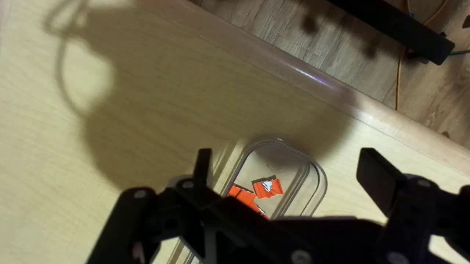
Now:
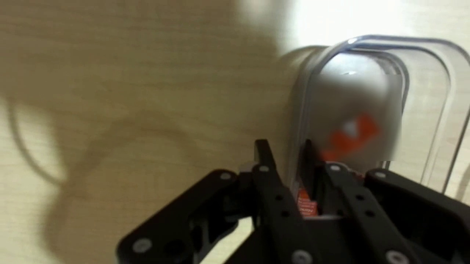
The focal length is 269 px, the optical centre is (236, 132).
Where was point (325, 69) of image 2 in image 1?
[265, 146]
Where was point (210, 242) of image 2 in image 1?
on the gripper
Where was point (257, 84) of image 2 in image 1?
[224, 138]
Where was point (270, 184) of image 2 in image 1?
on the gripper
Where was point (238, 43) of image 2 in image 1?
[222, 112]
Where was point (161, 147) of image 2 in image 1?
[152, 151]
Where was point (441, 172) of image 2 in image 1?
hidden
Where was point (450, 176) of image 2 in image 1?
hidden
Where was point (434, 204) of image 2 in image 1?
on the gripper
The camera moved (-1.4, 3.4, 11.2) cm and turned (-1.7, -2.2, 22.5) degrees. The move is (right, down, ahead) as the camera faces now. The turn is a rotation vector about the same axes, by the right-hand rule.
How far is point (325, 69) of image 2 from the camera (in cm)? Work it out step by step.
Match in image 1: (265, 146)
Lens distortion: small
With the camera's turn undone = (265, 146) rotated by (1.7, 2.2, -22.5) degrees = (277, 124)
Shift in y = 124 - 69 = 55 px
Pixels from centre = 124 - 132 = -8 px
Depth = (focal length × move down - pixels from centre × move ahead) / shift = (269 × 3.4 - (-8) × 11.2) / 55 = (914.6 - (-89.6)) / 55 = 1004.2 / 55 = 18.3 cm
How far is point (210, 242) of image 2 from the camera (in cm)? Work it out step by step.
Match in image 1: it moves with the camera, so can't triangulate
Depth ≈ 10.9 cm
